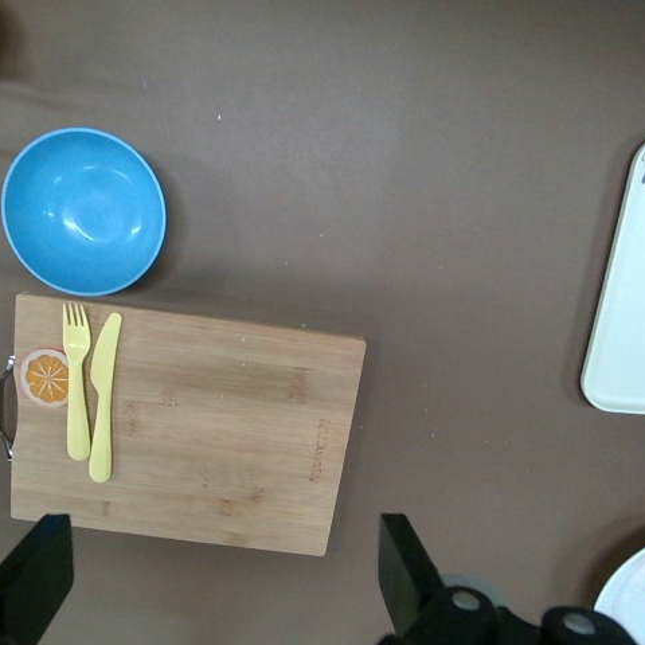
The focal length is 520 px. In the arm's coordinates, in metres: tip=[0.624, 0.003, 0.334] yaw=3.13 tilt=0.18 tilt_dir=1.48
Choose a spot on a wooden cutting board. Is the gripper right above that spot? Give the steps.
Wooden cutting board: pixel (233, 410)
Spot straight below the gripper: (252, 298)
Error right in the picture ≈ -0.022 m
Error up in the picture ≈ -0.105 m
Picture right, in the arm's axes = (cos(yaw), sin(yaw)) = (cos(3.13), sin(3.13)) = (-1.000, 0.012)
Picture up, in the arm's axes = (-sin(yaw), cos(yaw)) = (-0.012, -1.000)
Move = error right × picture right + error up × picture up = -0.022 × (-1.000, 0.012) + (-0.105) × (-0.012, -1.000) = (0.023, 0.105) m
Target = tip + move = (0.624, 0.003) + (0.023, 0.105) = (0.647, 0.108) m
Distance to move = √(0.023² + 0.105²) = 0.107 m
Lined up (within 0.02 m)? 0.107 ≥ 0.02, so no
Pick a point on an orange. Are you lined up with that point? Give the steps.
Orange: pixel (45, 366)
Spot straight below the gripper: (252, 298)
Error right in the picture ≈ -0.198 m
Error up in the picture ≈ -0.056 m
Picture right, in the arm's axes = (cos(yaw), sin(yaw)) = (cos(3.13), sin(3.13)) = (-1.000, 0.012)
Picture up, in the arm's axes = (-sin(yaw), cos(yaw)) = (-0.012, -1.000)
Move = error right × picture right + error up × picture up = -0.198 × (-1.000, 0.012) + (-0.056) × (-0.012, -1.000) = (0.199, 0.054) m
Target = tip + move = (0.624, 0.003) + (0.199, 0.054) = (0.823, 0.057) m
Distance to move = √(0.199² + 0.054²) = 0.206 m
Lined up (within 0.02 m)? 0.206 ≥ 0.02, so no
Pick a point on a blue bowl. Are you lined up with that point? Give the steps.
Blue bowl: pixel (83, 207)
Spot straight below the gripper: (252, 298)
Error right in the picture ≈ -0.148 m
Error up in the picture ≈ 0.088 m
Picture right, in the arm's axes = (cos(yaw), sin(yaw)) = (cos(3.13), sin(3.13)) = (-1.000, 0.012)
Picture up, in the arm's axes = (-sin(yaw), cos(yaw)) = (-0.012, -1.000)
Move = error right × picture right + error up × picture up = -0.148 × (-1.000, 0.012) + 0.088 × (-0.012, -1.000) = (0.147, -0.090) m
Target = tip + move = (0.624, 0.003) + (0.147, -0.090) = (0.771, -0.087) m
Distance to move = √(0.147² + (-0.090)²) = 0.172 m
Lined up (within 0.02 m)? 0.172 ≥ 0.02, so no
